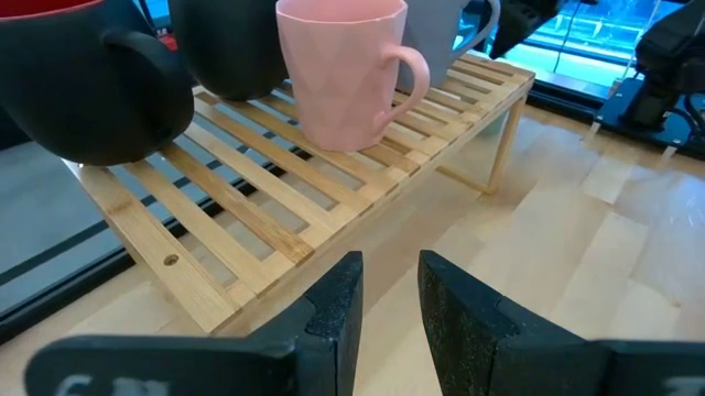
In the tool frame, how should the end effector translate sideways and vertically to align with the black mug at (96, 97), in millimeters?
171 millimeters left and 42 millimeters up
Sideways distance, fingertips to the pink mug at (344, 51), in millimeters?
18 millimeters left
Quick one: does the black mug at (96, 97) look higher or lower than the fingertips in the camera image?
higher
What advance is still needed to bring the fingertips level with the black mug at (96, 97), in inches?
approximately 5.1 inches
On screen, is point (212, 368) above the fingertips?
no
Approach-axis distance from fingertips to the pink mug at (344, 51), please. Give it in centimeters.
approximately 14.1 centimeters
